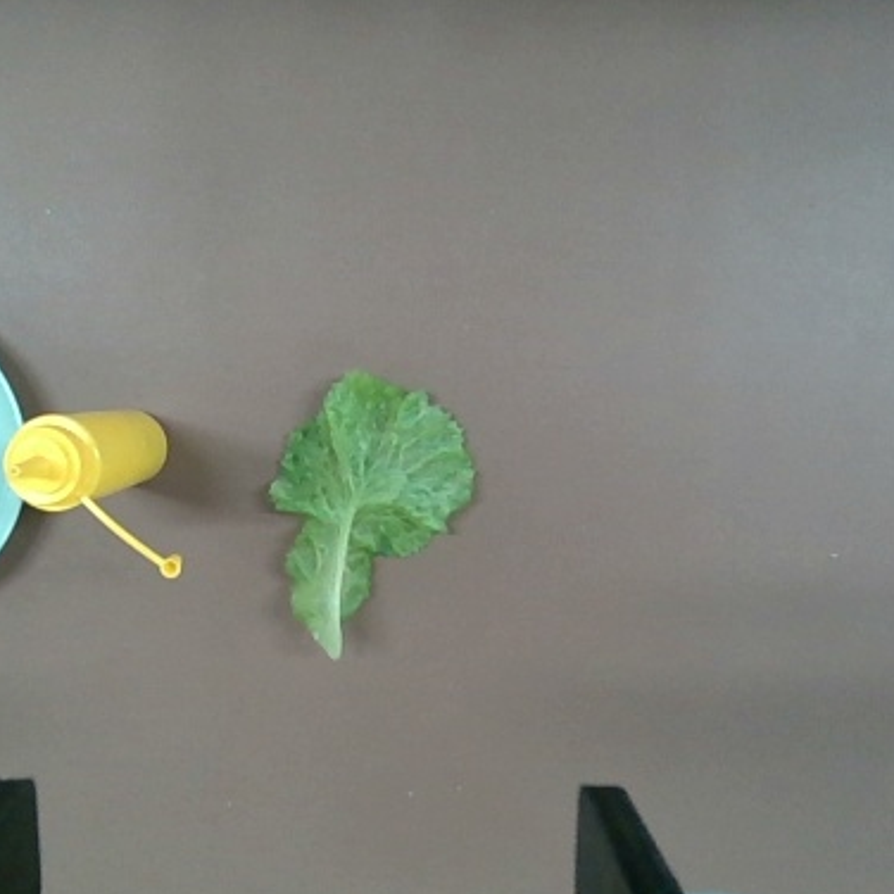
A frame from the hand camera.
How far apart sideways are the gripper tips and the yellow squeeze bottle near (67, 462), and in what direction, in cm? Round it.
Left: 13 centimetres
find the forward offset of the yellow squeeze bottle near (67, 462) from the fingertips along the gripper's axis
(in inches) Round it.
Roughly 11 inches
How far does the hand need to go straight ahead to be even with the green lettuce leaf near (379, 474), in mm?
Roughly 411 millimetres
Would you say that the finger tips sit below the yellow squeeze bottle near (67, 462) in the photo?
Yes
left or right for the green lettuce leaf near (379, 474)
Right
